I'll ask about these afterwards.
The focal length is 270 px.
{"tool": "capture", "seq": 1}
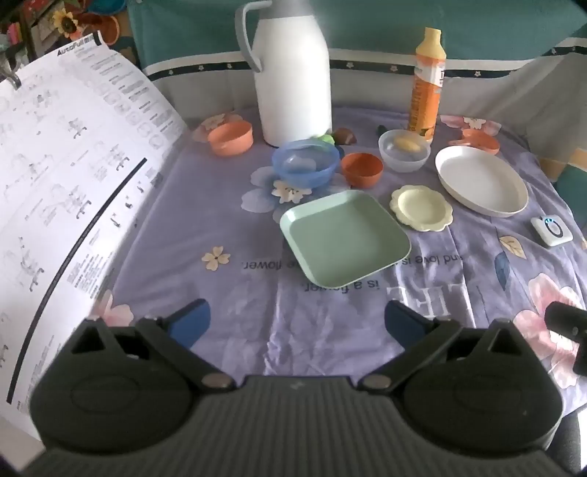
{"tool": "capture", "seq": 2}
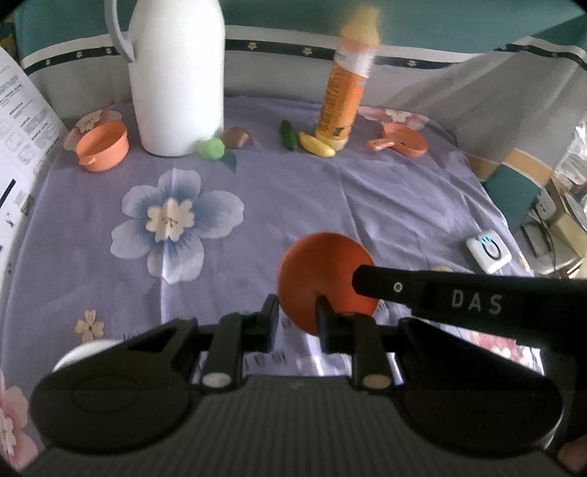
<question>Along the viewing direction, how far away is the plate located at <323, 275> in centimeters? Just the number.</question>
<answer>15.6</answer>
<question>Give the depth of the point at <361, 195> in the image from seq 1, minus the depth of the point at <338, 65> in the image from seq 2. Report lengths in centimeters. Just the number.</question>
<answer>7.0</answer>
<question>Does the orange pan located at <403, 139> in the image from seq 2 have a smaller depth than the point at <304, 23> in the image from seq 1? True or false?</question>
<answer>false</answer>
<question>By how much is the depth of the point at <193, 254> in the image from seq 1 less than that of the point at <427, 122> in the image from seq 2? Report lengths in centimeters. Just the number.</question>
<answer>16.5</answer>
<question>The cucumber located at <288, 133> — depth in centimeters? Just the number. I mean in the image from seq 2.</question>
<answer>42.6</answer>
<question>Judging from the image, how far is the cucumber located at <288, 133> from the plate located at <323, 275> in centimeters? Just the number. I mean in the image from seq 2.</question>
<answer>33.1</answer>
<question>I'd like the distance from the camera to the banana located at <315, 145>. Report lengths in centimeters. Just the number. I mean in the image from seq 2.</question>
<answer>41.2</answer>
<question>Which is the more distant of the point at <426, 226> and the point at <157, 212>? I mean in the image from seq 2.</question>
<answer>point at <426, 226></answer>
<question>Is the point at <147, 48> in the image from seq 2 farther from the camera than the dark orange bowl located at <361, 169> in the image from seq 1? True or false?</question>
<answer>false</answer>
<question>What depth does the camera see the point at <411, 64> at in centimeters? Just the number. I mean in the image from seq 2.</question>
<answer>38.0</answer>
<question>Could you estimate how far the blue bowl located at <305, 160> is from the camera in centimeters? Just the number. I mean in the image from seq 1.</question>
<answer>46.8</answer>
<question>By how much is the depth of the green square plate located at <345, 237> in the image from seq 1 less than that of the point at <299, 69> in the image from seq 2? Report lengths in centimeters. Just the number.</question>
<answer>6.2</answer>
